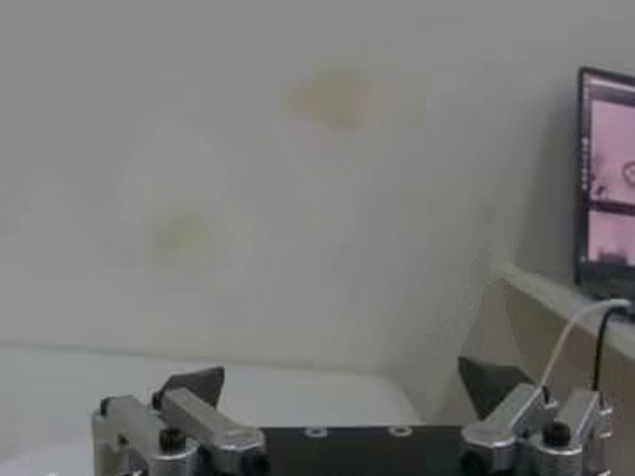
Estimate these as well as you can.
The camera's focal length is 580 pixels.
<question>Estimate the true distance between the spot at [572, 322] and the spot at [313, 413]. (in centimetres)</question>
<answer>27.1 centimetres</answer>
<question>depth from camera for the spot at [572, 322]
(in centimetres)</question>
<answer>55.2 centimetres</answer>
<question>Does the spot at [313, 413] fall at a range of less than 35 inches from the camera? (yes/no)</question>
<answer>yes</answer>
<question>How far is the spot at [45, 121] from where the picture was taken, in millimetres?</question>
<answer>604 millimetres</answer>
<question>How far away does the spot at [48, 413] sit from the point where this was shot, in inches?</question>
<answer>20.4 inches</answer>
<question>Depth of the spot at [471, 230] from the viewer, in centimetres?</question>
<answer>72.2 centimetres</answer>
